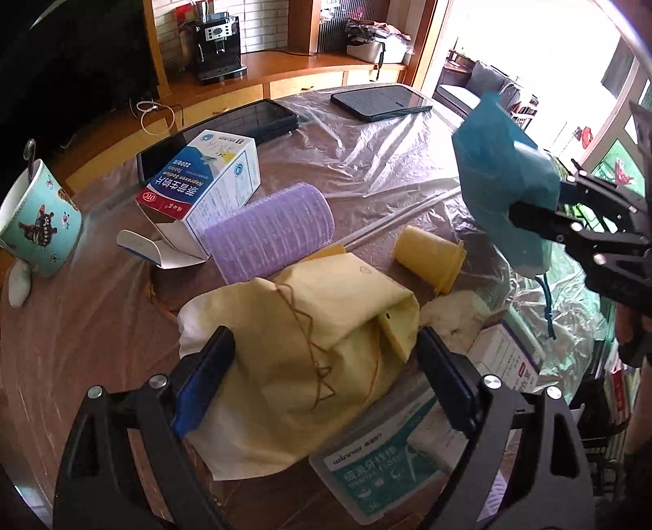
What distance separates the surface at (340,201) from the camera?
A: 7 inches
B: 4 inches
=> A: 7 inches
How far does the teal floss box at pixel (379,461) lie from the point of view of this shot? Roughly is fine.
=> 3 inches
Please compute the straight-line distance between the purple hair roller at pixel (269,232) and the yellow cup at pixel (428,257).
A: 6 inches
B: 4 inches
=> B: 4 inches
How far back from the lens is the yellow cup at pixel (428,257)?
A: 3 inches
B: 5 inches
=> B: 5 inches
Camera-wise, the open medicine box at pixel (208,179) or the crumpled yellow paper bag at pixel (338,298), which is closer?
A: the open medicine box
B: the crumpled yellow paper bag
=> B: the crumpled yellow paper bag
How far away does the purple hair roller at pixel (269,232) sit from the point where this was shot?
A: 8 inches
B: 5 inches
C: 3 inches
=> B: 5 inches
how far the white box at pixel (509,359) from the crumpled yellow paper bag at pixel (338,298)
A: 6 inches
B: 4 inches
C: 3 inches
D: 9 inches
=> B: 4 inches
